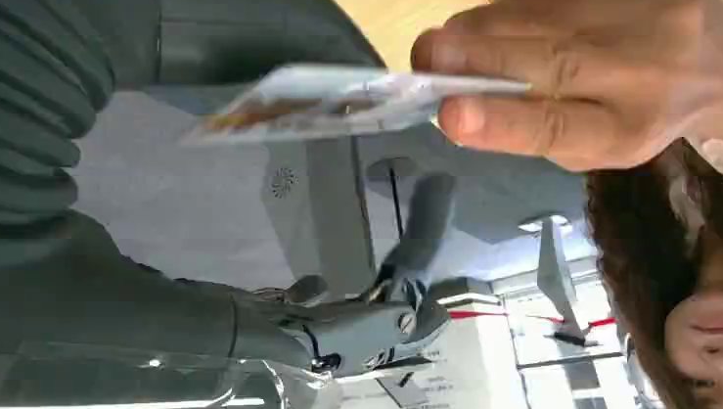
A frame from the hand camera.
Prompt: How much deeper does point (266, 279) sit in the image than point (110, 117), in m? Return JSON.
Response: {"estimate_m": 2.47}

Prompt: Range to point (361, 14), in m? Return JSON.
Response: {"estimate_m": 0.38}

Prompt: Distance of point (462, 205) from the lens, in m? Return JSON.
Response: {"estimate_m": 3.00}

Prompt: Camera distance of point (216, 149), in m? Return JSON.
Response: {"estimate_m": 1.98}

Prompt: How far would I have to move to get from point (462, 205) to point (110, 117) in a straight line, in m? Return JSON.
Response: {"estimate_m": 2.20}

